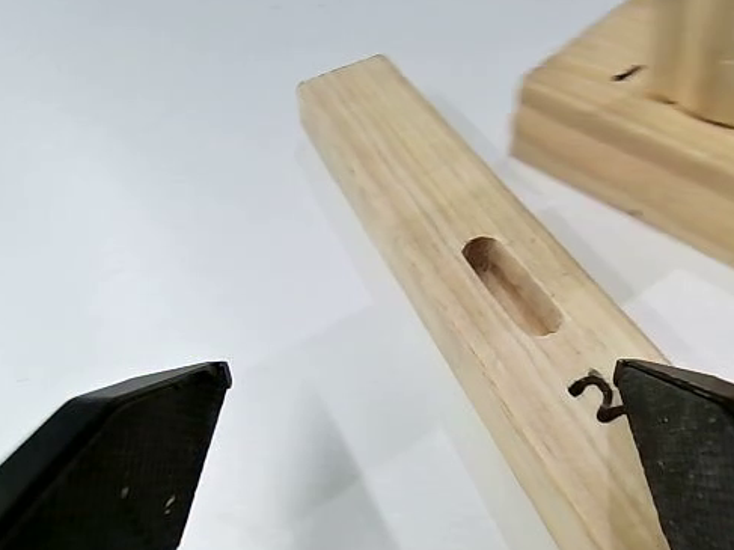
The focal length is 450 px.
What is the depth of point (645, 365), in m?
0.087
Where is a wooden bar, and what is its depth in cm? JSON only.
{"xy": [464, 244], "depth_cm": 13.6}
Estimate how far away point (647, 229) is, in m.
0.170
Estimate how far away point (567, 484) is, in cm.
9.6
